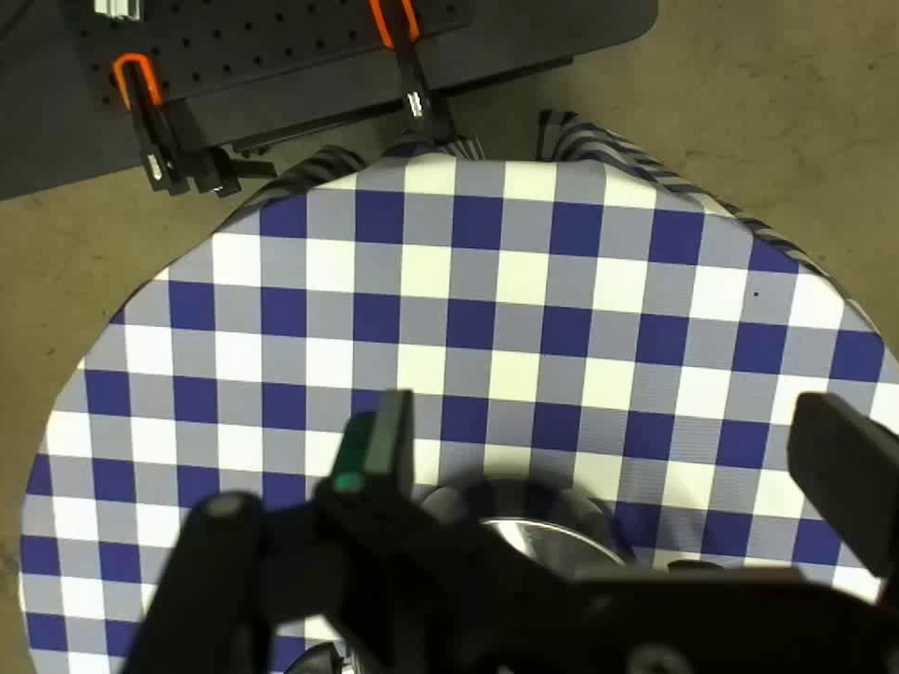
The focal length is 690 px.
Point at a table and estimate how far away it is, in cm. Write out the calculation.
Pixel: (515, 309)
Opposite edges: (43, 437), (891, 351)
Apparent size = √((891 - 43)² + (437 - 351)²) = 852 px
Physical size ≈ 75.7 cm
Distance = focal length · physical size / apparent size = 690 · 75.7 / 852 = 61.3 cm
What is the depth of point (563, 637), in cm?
7.7
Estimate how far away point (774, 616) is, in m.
0.090
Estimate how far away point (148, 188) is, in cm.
133.2
